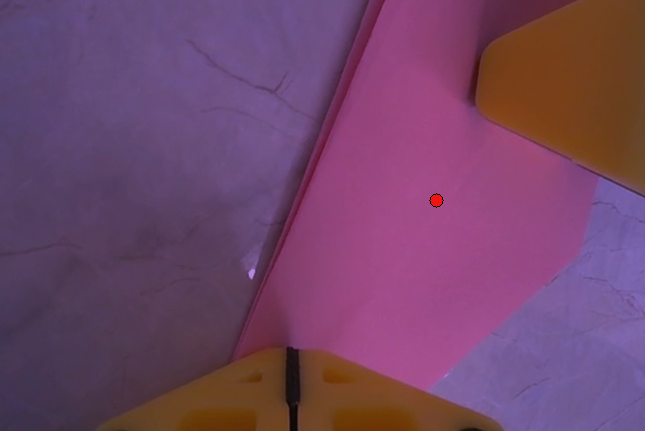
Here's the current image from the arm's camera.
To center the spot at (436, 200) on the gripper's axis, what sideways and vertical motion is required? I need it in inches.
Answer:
1.2 inches to the right, then 0.9 inches up
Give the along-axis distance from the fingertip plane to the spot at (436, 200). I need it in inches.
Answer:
1.1 inches
